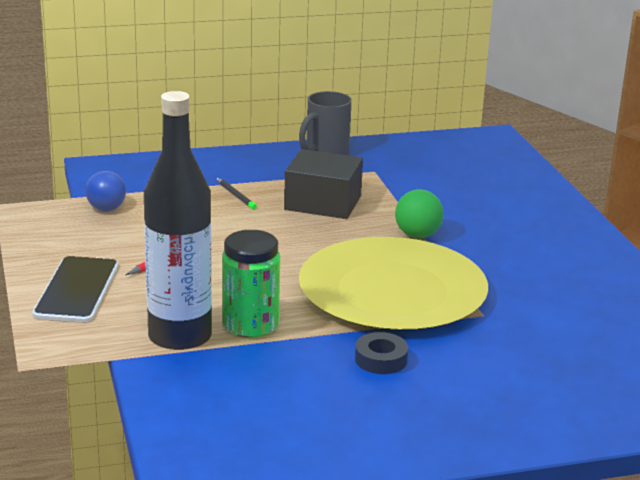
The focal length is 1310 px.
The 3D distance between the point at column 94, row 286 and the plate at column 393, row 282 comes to 0.4 m.
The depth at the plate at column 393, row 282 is 1.7 m.
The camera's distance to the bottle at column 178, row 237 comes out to 1.5 m.
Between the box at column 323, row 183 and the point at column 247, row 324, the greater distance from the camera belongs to the box at column 323, row 183.
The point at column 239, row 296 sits 1.5 m from the camera.
